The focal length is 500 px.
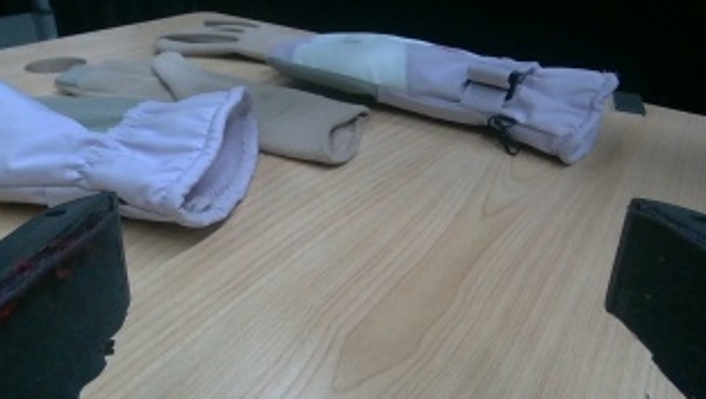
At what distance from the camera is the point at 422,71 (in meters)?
0.338

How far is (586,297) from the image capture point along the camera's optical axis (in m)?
0.203

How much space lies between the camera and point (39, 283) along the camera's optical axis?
2.49 inches

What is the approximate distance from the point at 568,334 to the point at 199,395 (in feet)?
0.431

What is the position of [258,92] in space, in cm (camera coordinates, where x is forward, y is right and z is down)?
(35.8, -7.0, -7.8)

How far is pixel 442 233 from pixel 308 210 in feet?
0.214

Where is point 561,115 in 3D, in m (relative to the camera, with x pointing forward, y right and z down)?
(0.297, 0.122, -0.050)

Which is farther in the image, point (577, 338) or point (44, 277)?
point (577, 338)

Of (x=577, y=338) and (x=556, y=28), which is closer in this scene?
(x=577, y=338)

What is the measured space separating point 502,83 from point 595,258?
0.432 feet

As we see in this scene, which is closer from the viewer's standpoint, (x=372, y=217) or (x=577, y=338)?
(x=577, y=338)

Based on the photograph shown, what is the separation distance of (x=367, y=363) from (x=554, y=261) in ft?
0.341

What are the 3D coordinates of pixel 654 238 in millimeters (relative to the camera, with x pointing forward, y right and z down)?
(80, 47, 6)

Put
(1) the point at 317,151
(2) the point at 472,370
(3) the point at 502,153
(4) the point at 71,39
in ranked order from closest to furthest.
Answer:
(2) the point at 472,370 < (1) the point at 317,151 < (3) the point at 502,153 < (4) the point at 71,39

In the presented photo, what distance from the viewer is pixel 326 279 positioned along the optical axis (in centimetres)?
20.1

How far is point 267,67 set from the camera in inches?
17.24

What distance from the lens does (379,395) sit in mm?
157

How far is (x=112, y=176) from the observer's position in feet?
0.678

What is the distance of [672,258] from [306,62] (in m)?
0.319

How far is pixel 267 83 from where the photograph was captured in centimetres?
40.3

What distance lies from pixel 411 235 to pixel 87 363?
0.171 m

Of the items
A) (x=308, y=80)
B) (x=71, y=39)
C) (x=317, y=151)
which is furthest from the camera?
(x=71, y=39)

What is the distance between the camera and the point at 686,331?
75 mm
